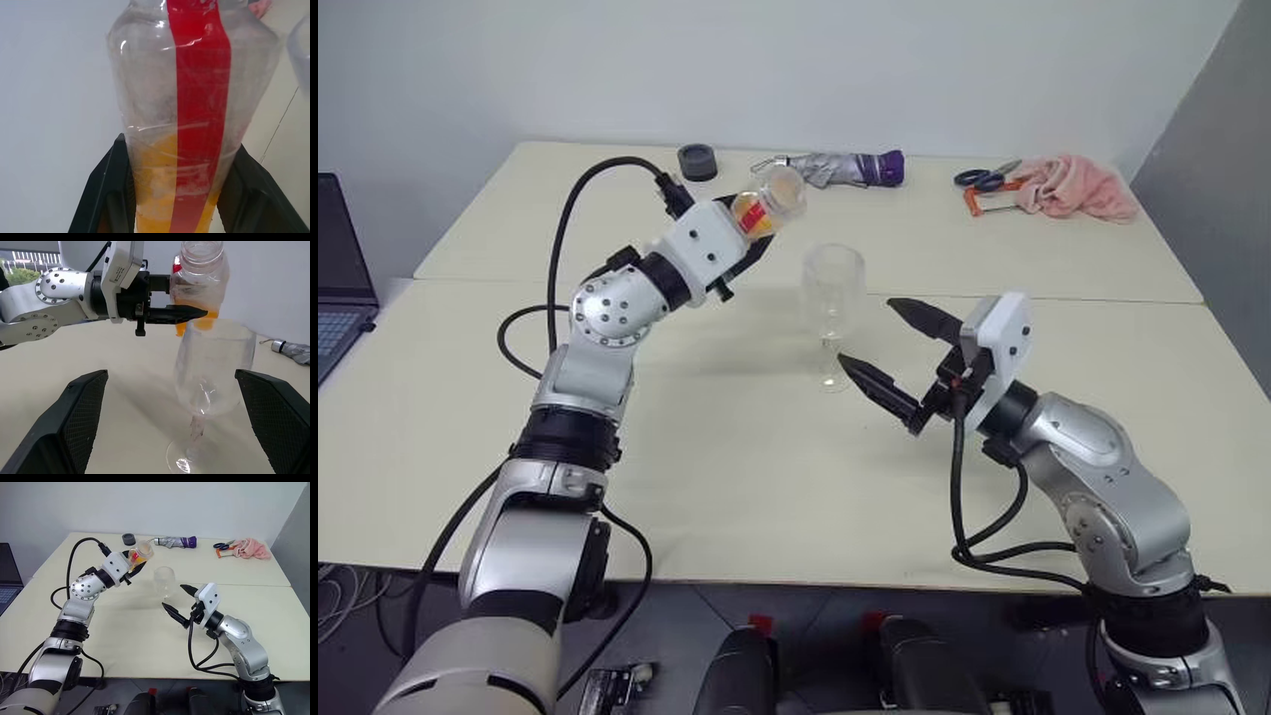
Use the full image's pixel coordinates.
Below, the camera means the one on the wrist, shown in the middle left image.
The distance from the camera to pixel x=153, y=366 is 43.9 centimetres.
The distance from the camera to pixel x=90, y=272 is 22.6 centimetres.
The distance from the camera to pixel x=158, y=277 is 23.6 centimetres.
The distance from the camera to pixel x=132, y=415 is 30.3 centimetres.
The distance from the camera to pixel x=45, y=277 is 22.2 centimetres.
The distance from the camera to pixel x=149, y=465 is 23.1 centimetres.
